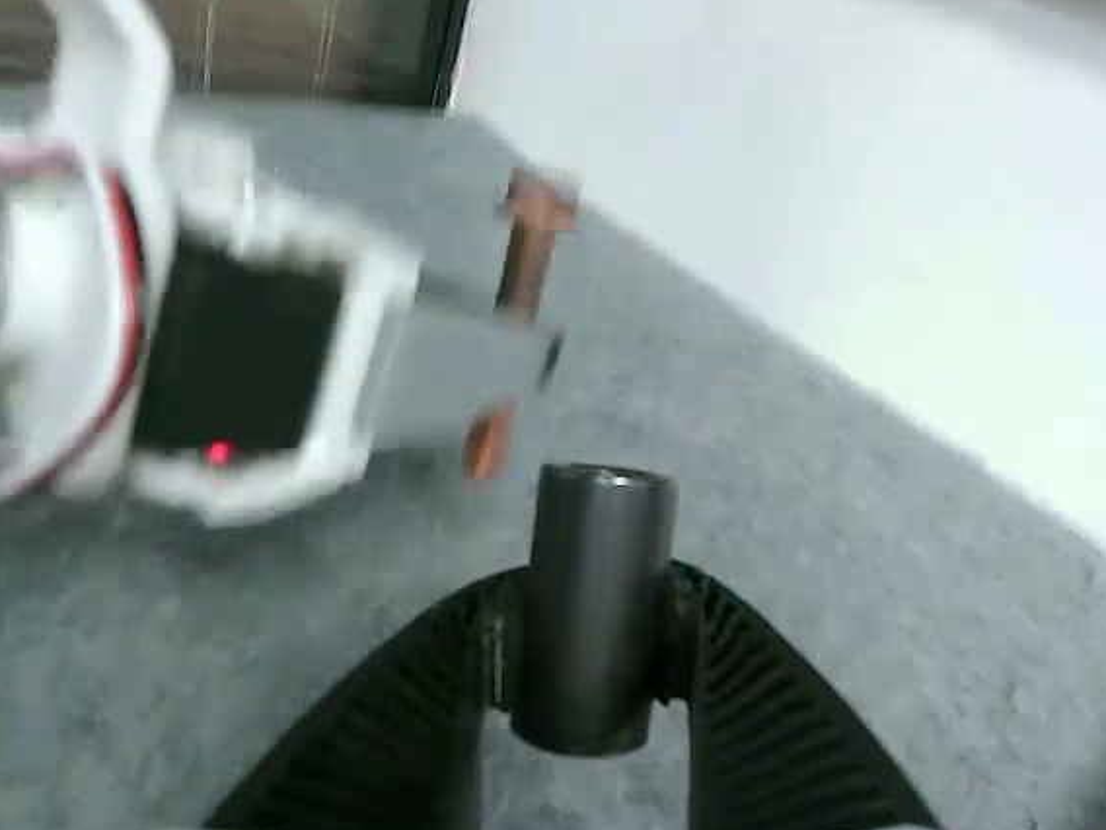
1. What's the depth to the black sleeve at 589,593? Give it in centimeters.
approximately 11.6cm
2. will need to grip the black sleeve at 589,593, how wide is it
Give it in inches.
approximately 0.8in
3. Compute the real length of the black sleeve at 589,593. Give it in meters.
approximately 0.038m
